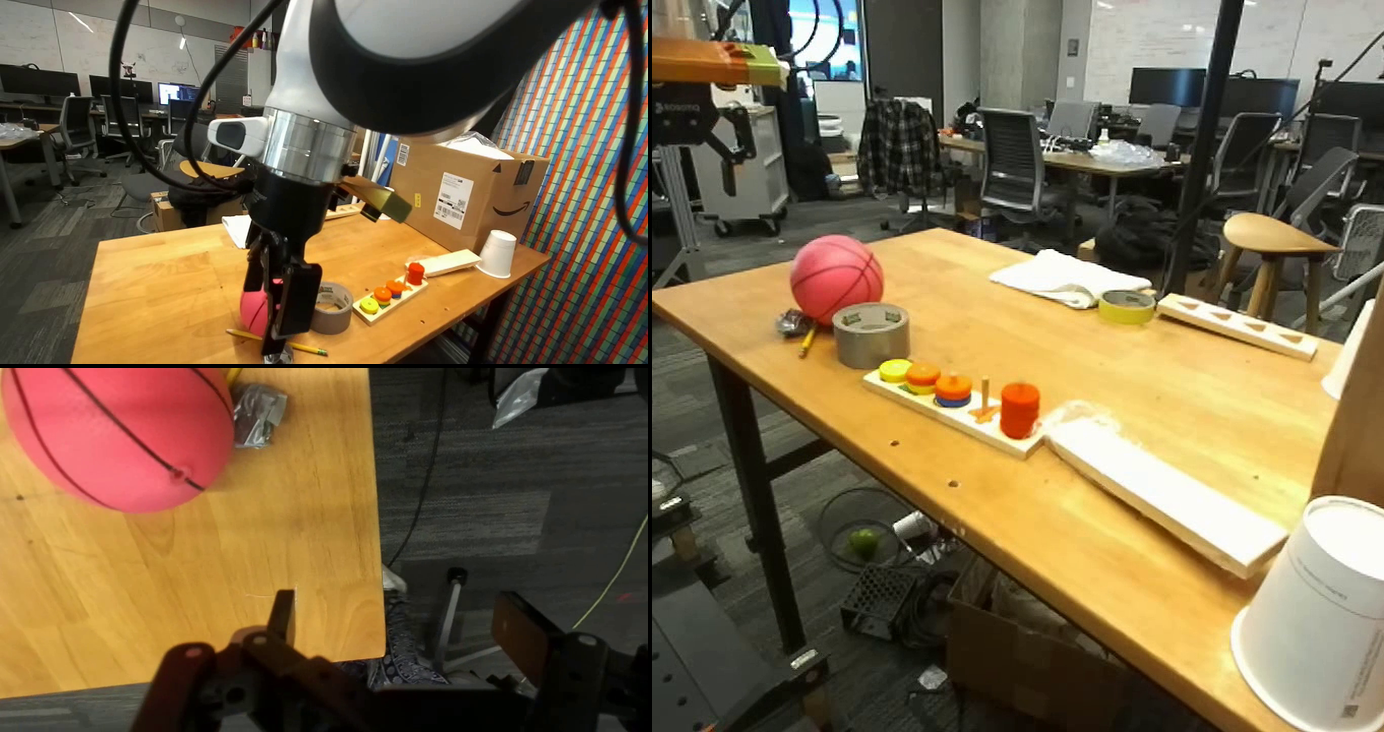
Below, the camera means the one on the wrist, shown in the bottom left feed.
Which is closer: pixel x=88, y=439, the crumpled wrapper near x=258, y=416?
pixel x=88, y=439
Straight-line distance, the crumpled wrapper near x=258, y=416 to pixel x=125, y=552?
18.1 centimeters
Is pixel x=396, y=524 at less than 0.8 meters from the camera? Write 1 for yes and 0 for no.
0
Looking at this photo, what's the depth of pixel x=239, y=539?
33.5 centimeters
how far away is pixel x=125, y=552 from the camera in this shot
33.9 centimeters
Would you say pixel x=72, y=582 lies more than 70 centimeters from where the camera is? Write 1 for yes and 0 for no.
0
